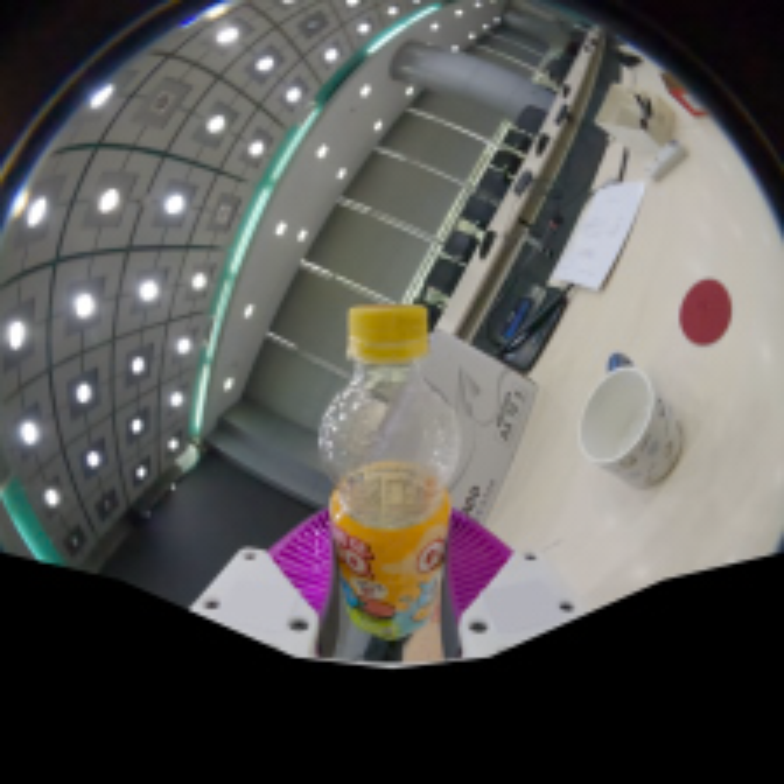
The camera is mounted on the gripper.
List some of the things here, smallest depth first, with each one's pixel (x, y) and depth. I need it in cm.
- white paper cup: [631, 432]; 25.0 cm
- white paper sheet: [593, 250]; 46.0 cm
- white cardboard box: [491, 400]; 49.8 cm
- black office chair: [495, 183]; 404.2 cm
- black office chair: [505, 162]; 414.2 cm
- black office chair: [477, 211]; 420.4 cm
- black office chair: [446, 274]; 430.9 cm
- black office chair: [460, 246]; 444.2 cm

